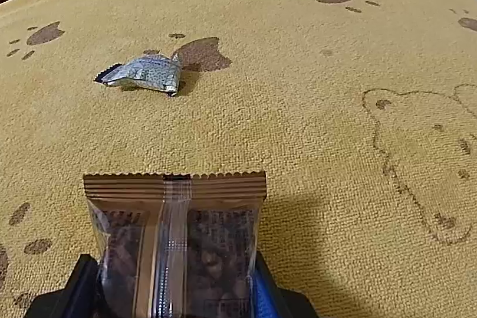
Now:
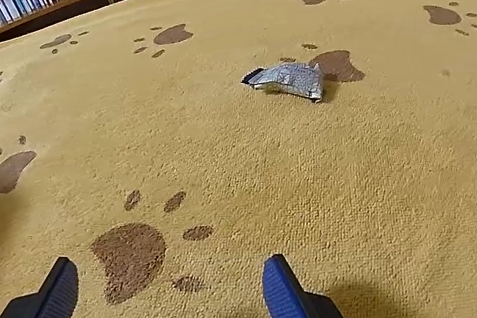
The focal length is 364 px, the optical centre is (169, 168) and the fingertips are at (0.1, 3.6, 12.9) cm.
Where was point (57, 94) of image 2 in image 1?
out of view
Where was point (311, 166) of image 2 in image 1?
[156, 166]
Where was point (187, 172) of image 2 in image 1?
[34, 181]
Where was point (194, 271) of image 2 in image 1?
[33, 287]
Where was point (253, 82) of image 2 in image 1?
[107, 79]
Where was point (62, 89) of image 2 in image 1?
out of view
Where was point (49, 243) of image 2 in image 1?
out of view
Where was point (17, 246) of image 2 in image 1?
out of view
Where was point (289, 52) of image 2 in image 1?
[155, 44]
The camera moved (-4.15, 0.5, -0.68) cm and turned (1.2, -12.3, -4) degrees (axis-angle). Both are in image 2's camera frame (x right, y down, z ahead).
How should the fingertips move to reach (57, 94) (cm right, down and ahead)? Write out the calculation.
In image 1: out of view, so can't triangulate
Depth ≈ 32.2 cm
Right of the camera ≈ -10.5 cm
Down from the camera ≈ -6.9 cm
Offset = (right, down, depth) − fingertips = (-10.5, -6.9, 32.2) − (0.1, 3.6, 12.9) = (-10.6, -10.5, 19.3) cm
If I closed now, would that point be between the fingertips? no
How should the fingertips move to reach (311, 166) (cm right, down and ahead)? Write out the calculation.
In image 1: (156, 166)
Lens distortion: too large to triangulate
Depth ≈ 17.5 cm
Right of the camera ≈ 7.2 cm
Down from the camera ≈ -0.1 cm
Offset = (right, down, depth) − fingertips = (7.2, -0.1, 17.5) − (0.1, 3.6, 12.9) = (7.1, -3.7, 4.6) cm
If I closed now, would that point be between the fingertips? no
